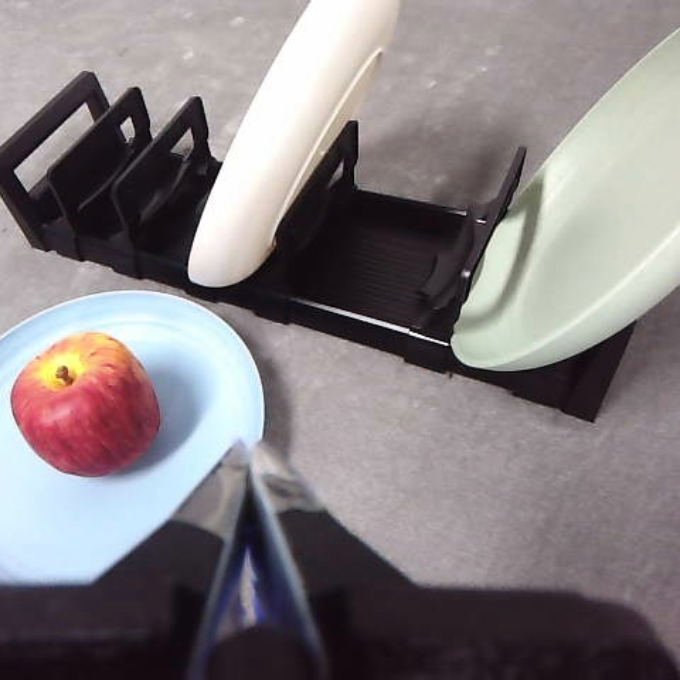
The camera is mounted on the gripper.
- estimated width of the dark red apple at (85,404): 6.7cm
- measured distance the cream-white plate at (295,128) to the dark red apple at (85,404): 16.0cm
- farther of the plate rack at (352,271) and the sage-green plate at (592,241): the plate rack
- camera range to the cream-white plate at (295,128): 26.8cm
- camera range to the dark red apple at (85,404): 30.8cm
